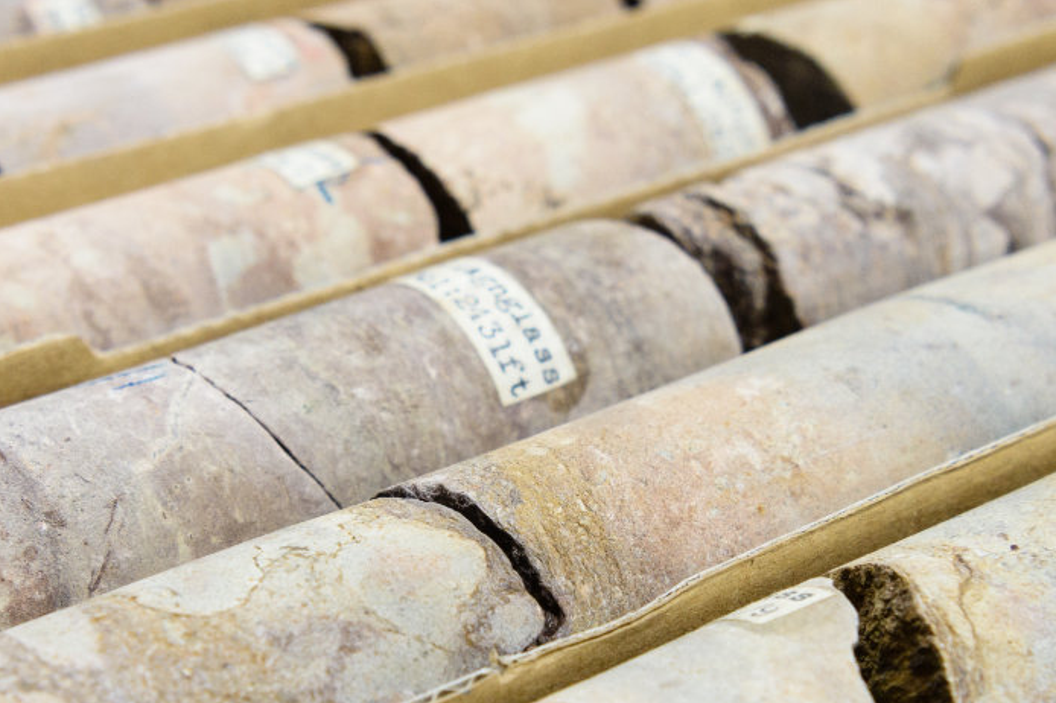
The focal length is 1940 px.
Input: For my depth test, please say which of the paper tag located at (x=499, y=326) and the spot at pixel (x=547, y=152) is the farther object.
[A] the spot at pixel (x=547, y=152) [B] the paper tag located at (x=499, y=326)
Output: A
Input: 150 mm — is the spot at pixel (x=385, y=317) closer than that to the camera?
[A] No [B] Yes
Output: A
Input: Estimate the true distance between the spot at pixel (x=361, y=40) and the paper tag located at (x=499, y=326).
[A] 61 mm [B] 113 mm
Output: B
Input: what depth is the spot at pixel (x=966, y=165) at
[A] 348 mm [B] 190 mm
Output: A
